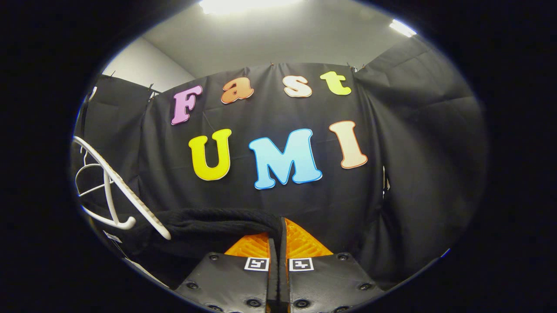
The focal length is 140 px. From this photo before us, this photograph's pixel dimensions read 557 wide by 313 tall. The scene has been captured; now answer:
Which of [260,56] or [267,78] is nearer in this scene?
[267,78]

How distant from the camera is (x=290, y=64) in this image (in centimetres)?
82.0

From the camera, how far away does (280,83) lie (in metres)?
0.788

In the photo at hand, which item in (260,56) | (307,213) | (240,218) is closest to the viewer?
(240,218)

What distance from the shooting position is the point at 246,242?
87 mm

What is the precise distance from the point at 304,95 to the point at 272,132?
1.108ft

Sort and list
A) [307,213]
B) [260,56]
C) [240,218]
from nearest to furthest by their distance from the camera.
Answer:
[240,218], [307,213], [260,56]

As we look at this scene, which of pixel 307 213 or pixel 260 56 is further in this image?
pixel 260 56

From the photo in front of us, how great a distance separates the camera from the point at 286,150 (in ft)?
2.363

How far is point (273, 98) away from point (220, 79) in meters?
0.474

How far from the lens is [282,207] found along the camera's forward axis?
2.219 feet

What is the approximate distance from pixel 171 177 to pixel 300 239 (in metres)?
0.889

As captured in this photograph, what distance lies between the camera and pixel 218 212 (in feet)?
0.406

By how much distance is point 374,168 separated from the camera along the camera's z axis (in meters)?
0.680

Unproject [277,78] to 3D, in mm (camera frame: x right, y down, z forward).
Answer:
(-14, -631, 798)

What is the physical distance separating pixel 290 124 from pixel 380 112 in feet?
1.906

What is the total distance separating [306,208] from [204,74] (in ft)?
8.947

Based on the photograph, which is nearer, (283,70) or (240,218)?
(240,218)

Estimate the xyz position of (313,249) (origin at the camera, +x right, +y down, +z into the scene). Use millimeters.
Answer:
(23, 70, 75)

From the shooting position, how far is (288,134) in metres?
0.733

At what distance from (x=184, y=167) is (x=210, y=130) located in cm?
29.4

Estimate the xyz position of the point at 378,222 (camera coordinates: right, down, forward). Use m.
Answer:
(0.640, 0.458, 0.642)

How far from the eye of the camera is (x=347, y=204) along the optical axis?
67.4 cm
